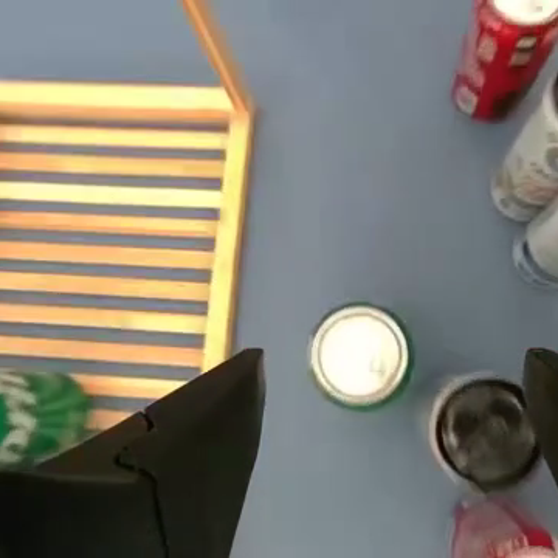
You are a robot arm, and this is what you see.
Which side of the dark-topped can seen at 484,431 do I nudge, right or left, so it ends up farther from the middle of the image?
left
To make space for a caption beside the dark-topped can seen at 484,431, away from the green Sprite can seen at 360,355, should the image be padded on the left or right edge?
right
